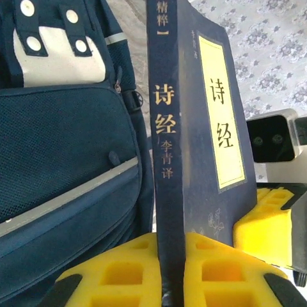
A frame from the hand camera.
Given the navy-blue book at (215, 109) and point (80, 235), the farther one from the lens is point (80, 235).
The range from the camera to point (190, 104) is 130mm.
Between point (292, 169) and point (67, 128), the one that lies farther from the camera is point (67, 128).
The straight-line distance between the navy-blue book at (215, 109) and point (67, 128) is 176mm.
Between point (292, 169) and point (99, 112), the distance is 216mm.
